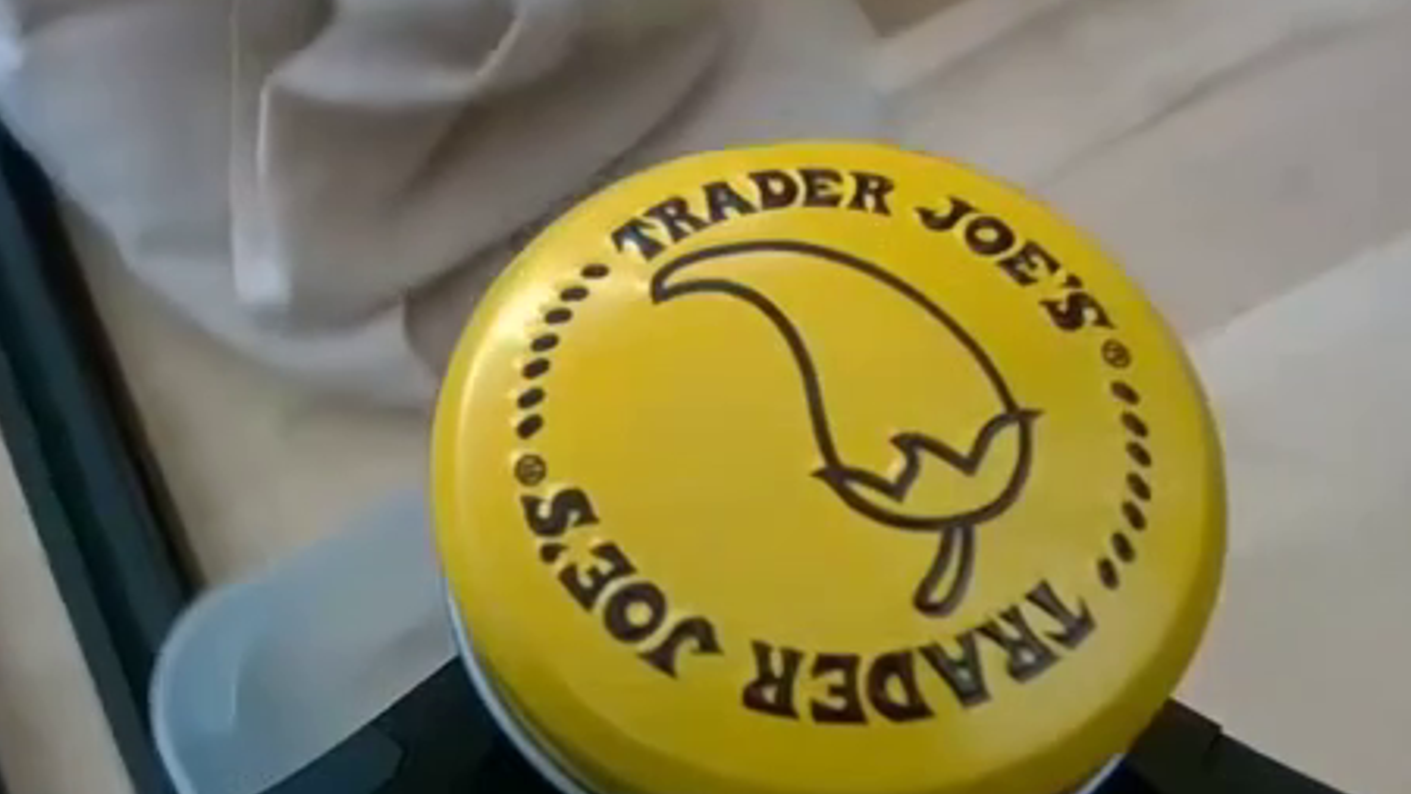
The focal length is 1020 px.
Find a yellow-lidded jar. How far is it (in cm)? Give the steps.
Position in the image: (829, 497)
Endpoints: (457, 630), (1201, 394)
Size in the image = sqrt((1201 - 457)^2 + (630 - 394)^2) = 781 px
Actual size ≈ 4.8 cm
Distance = focal length * actual size / size in the image = 1020 * 4.8 / 781 = 6.3 cm
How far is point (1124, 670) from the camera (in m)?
0.055
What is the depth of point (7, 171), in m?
0.225
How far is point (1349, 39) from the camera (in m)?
0.234
